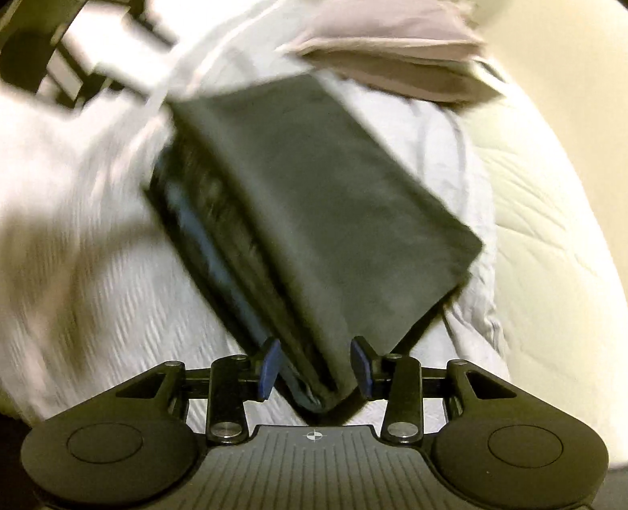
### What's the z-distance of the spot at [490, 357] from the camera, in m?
From the lens, the spot at [490, 357] is about 0.281 m away.

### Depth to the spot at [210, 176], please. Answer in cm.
The spot at [210, 176] sits 23.4 cm from the camera.

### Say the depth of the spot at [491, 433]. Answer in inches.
Seen from the camera, the spot at [491, 433] lies at a depth of 1.8 in.

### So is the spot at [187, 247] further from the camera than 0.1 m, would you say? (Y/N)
Y

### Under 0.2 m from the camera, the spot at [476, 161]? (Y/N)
N

